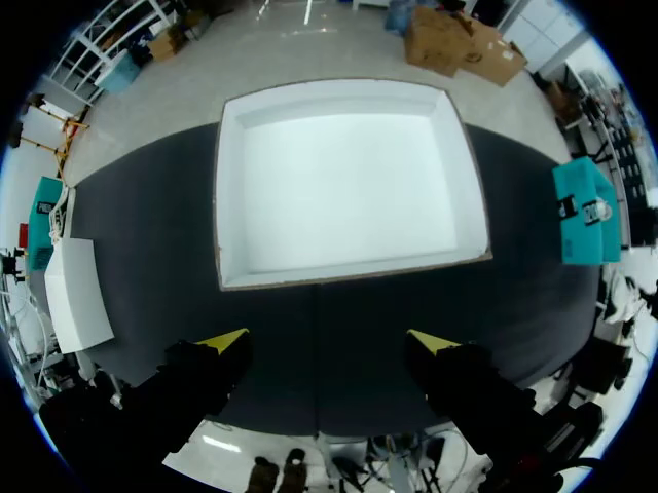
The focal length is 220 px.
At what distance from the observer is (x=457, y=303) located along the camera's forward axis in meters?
0.351

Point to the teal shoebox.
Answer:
(588,211)

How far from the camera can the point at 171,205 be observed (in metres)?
0.352

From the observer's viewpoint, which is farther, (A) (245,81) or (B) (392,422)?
(A) (245,81)

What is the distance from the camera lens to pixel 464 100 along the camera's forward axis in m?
0.550

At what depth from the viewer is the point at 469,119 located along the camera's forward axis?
0.549 m

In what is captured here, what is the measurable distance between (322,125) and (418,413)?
2.039ft

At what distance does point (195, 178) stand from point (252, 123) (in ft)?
0.505

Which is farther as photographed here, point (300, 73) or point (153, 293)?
point (300, 73)

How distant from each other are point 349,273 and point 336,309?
11.5cm

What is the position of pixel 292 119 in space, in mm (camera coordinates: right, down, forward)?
(-73, -252, 351)

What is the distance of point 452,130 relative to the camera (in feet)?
0.931

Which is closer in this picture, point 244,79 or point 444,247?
point 444,247

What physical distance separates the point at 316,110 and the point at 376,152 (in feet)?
0.449

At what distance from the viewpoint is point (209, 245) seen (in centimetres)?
35.1

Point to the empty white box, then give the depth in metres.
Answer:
(350,180), 0.351 metres

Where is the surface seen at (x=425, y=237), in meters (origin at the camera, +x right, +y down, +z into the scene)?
(0.162, -0.026, 0.350)

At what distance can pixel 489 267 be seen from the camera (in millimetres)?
351

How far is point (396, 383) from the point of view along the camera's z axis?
1.149 ft
